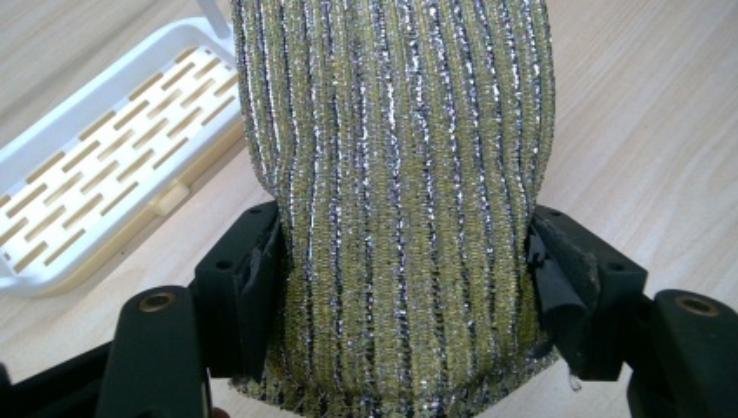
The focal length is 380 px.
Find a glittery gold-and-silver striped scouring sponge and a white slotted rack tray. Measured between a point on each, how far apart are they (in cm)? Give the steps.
Glittery gold-and-silver striped scouring sponge: pixel (397, 89), depth ~ 8.0 cm
White slotted rack tray: pixel (103, 164), depth ~ 19.1 cm
Offset across the image ~ 14.2 cm
Depth offset = 19.1 - 8.0 = 11.1 cm
Straight-line distance = sqrt(offset across the image**2 + depth offset**2) = sqrt(14.2**2 + 11.1**2) = 18.0 cm
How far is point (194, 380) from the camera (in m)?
0.050
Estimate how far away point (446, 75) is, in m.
0.080
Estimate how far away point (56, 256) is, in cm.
17.7
